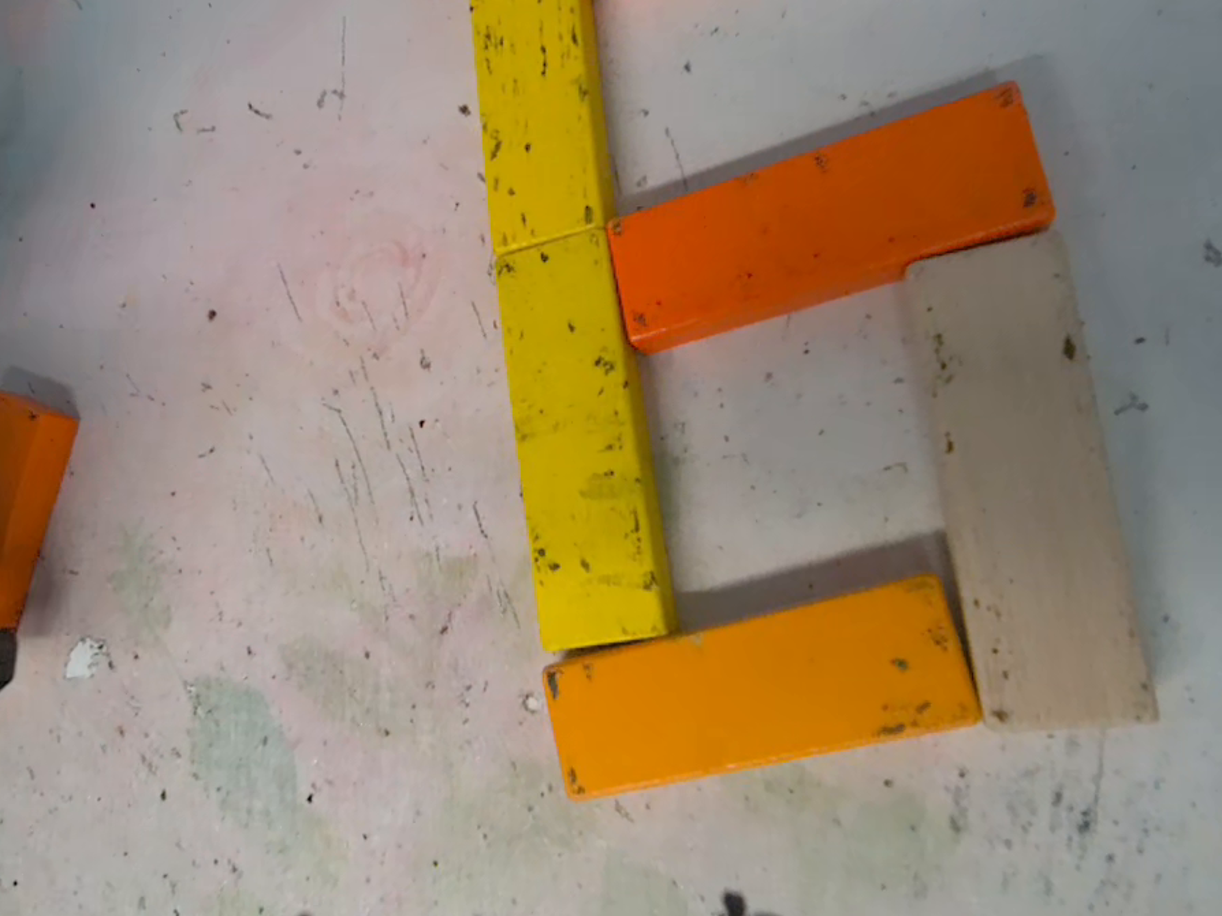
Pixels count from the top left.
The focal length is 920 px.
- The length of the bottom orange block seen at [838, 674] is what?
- About 9 centimetres.
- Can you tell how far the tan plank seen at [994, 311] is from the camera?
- About 19 centimetres.
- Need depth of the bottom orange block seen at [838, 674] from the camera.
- About 19 centimetres.
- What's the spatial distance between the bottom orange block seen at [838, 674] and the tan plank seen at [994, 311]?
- About 8 centimetres.
